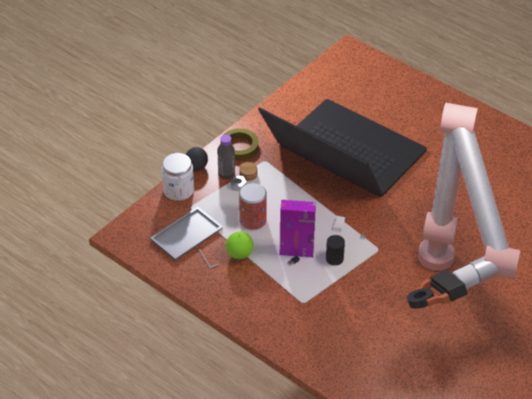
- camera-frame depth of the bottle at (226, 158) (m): 3.4
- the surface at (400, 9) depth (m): 5.3
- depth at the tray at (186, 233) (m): 3.3
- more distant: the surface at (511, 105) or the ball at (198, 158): surface at (511, 105)
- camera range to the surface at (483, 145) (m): 3.6
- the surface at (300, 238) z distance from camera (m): 3.2
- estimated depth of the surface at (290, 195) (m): 3.4
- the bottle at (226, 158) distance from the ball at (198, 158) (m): 0.1
